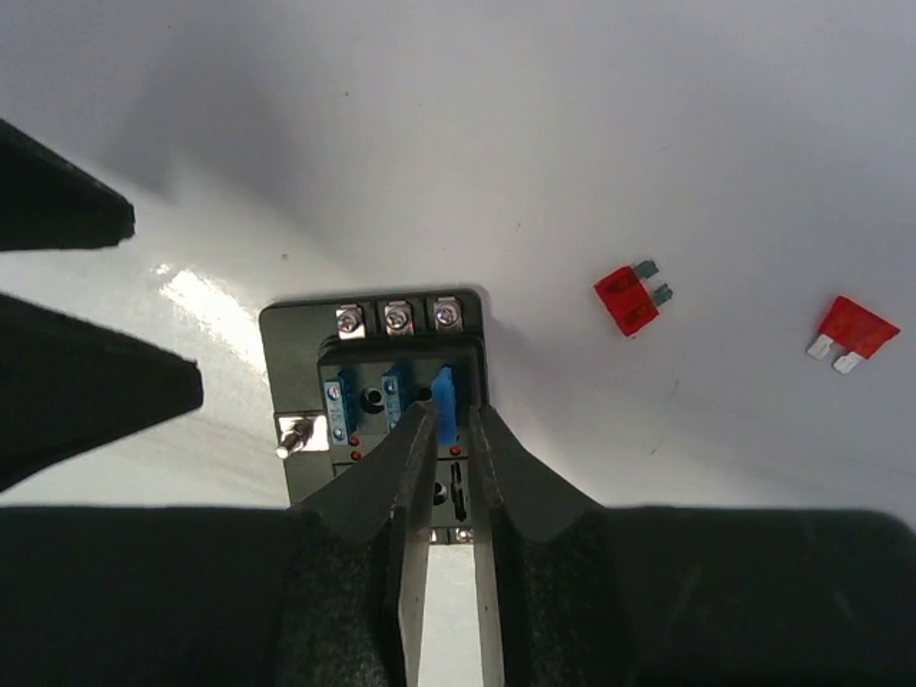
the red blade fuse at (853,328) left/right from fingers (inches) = right by 4.8
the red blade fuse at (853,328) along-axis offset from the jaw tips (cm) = 2.8
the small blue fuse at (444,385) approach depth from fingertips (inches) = 0.4
